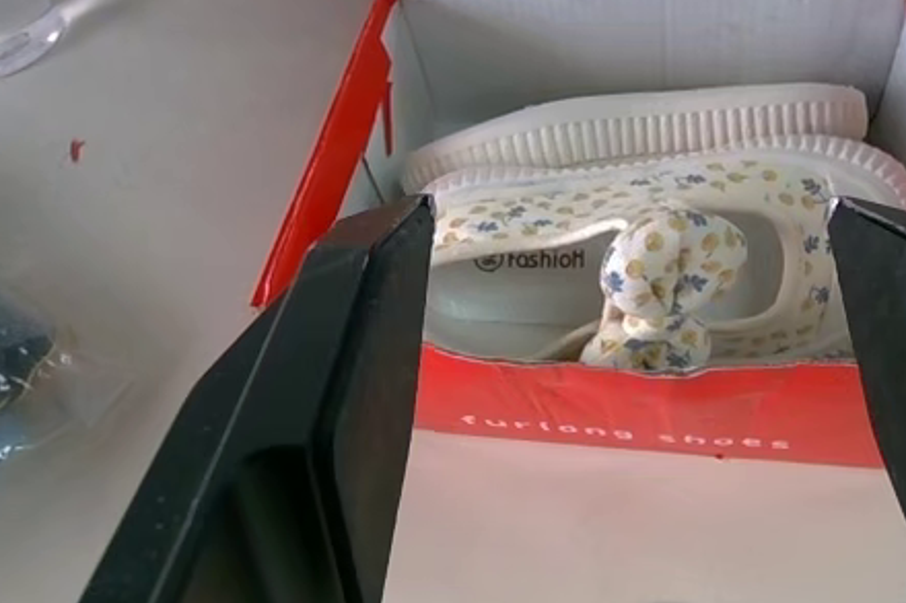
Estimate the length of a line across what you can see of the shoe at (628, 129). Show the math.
Physical size ~ 15.1 cm
Opposite edges: (413, 155), (865, 101)
Apparent size = sqrt((865 - 413)**2 + (155 - 101)**2) = 455 px
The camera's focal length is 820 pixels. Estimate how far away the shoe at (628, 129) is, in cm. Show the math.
Distance from the camera = focal length * physical size / apparent size = 820 * 15.1 / 455 = 27.2 cm
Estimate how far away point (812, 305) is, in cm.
22.7
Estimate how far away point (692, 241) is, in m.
0.218
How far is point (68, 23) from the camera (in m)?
0.447
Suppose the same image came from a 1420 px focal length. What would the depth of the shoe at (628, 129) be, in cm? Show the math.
Distance from the camera = focal length * physical size / apparent size = 1420 * 15.1 / 455 = 47.1 cm
